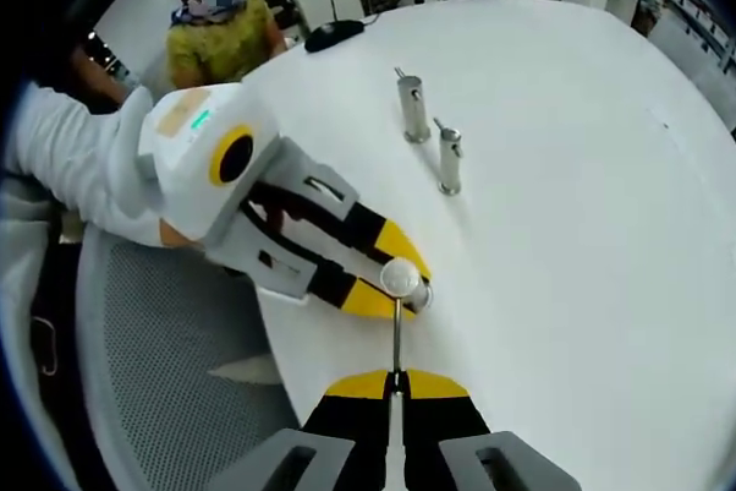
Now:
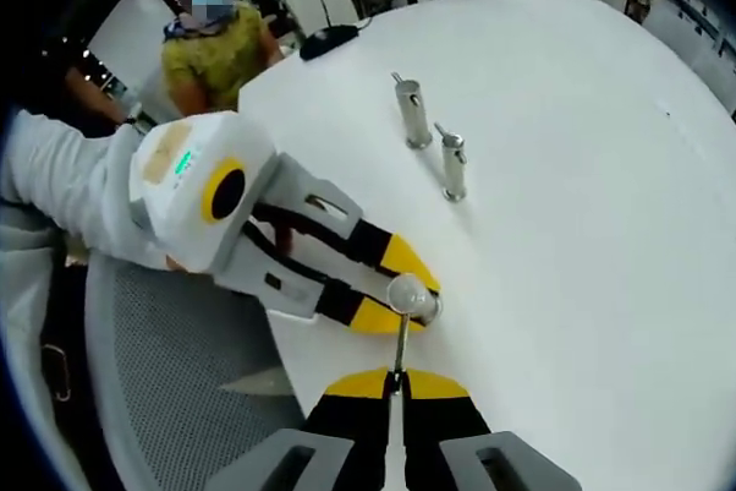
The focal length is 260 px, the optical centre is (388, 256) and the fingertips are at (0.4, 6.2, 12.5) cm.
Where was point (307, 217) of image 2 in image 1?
[305, 197]
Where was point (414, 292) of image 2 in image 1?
[407, 276]
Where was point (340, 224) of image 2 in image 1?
[337, 206]
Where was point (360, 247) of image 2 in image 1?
[354, 230]
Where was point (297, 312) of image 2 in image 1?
[288, 292]
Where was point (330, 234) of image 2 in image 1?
[326, 215]
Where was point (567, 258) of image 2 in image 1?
[559, 257]
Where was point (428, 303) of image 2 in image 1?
[420, 289]
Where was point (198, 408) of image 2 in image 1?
[186, 394]
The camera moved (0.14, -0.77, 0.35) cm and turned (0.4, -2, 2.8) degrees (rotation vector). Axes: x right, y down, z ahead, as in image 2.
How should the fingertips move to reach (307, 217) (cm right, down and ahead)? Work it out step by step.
Match in image 1: (305, 197)
Lens distortion: too large to triangulate
Depth ≈ 13.9 cm
Right of the camera ≈ -4.5 cm
Down from the camera ≈ -2.2 cm
From the fingertips = (right, down, depth) − fingertips = (-4.5, -2.2, 13.9) − (0.4, 6.2, 12.5) = (-4.9, -8.4, 1.4) cm
Between the fingers? no
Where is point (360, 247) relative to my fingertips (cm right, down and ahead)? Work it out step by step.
Match in image 1: (354, 230)
Lens distortion: small
With the camera's turn undone = (354, 230) rotated by (-0.4, 2, -2.8) degrees = (362, 233)
Disparity in y = 233 − 247 = -14 px
Pixels from centre = 233 − 256 = -23 px
Depth = (focal length × move down − pixels from centre × move ahead) / disparity = (260 × (-0.77) − (-23) × 0.35) / (-14) = (-200.2 − (-8.05)) / (-14) = -192.15 / (-14) = 13.7 cm
Right of the camera = (x − centre x) × depth / focal length = (360 − 388) × 13.7 / 260 = -1.5 cm
Down from the camera = (y − centre y) × depth / focal length = (247 − 256) × 13.7 / 260 = -0.5 cm
From the fingertips = (right, down, depth) − fingertips = (-1.5, -0.5, 13.7) − (0.4, 6.2, 12.5) = (-1.9, -6.7, 1.2) cm
Between the fingers? no
